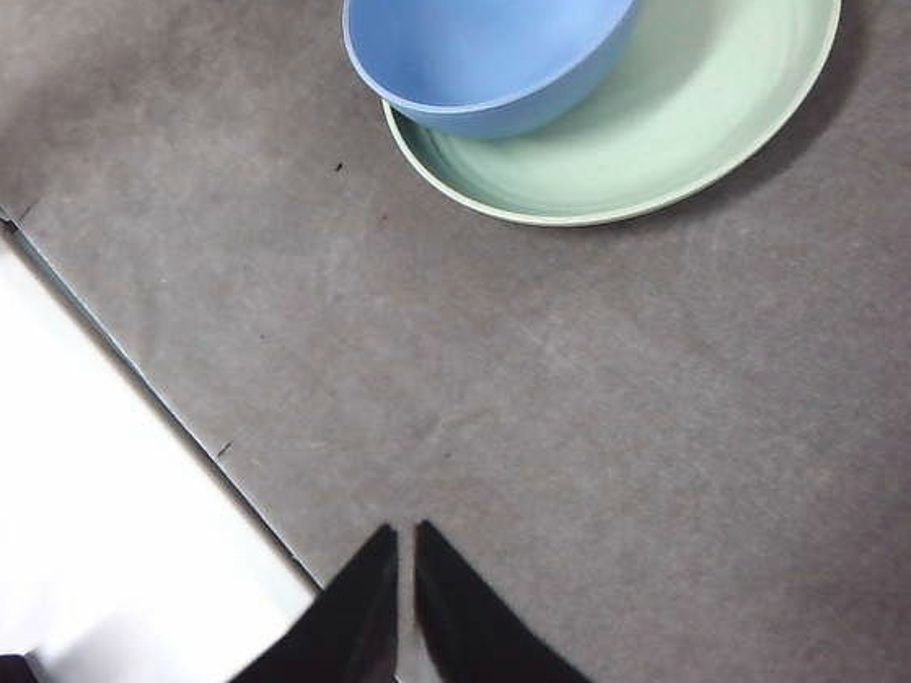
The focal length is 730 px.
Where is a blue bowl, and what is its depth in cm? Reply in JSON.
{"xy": [491, 51], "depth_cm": 36.5}
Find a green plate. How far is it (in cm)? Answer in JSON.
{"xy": [685, 119], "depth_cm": 31.5}
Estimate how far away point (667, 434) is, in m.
0.292
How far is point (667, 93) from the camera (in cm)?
33.1
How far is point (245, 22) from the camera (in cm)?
44.4
